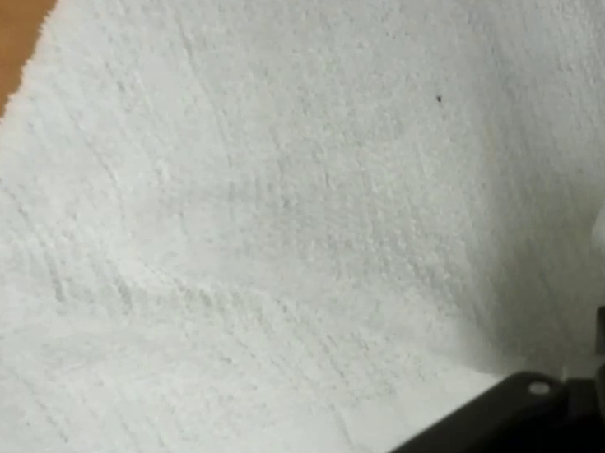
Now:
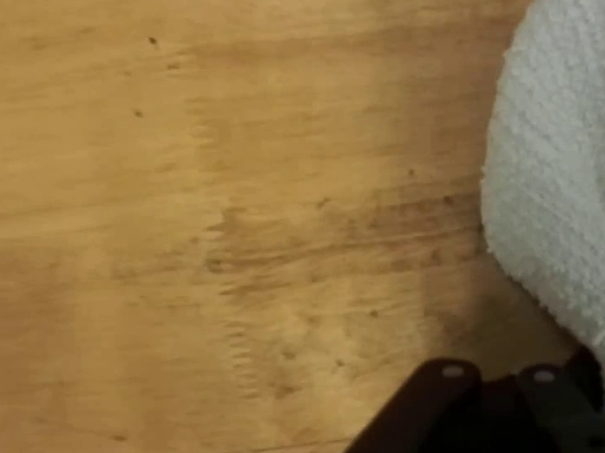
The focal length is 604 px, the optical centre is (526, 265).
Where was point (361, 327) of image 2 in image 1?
out of view
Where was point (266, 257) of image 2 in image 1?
out of view
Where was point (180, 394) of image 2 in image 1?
out of view
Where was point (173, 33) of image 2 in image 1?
out of view
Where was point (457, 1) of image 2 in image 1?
out of view
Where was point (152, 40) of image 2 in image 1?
out of view
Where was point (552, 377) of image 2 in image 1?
on the gripper
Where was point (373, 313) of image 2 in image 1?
out of view
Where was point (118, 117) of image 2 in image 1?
out of view
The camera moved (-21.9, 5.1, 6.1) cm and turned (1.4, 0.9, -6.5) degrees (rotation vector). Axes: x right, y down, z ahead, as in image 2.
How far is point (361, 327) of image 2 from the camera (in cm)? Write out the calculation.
In image 1: out of view, so can't triangulate
Depth: about 17.5 cm
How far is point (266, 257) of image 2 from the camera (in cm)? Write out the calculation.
In image 1: out of view, so can't triangulate
Depth: about 17.2 cm
